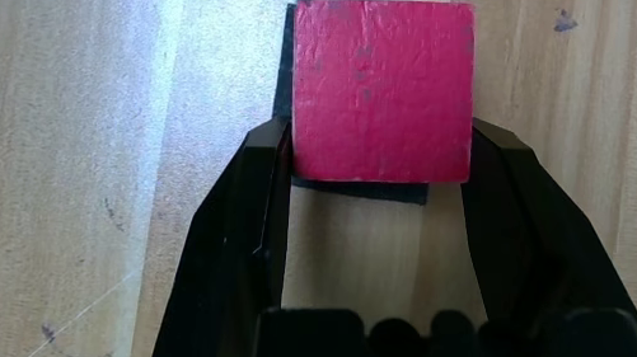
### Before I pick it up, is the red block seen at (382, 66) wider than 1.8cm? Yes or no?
Yes.

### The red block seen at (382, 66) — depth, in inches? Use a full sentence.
The distance from the camera to the red block seen at (382, 66) is 5in.

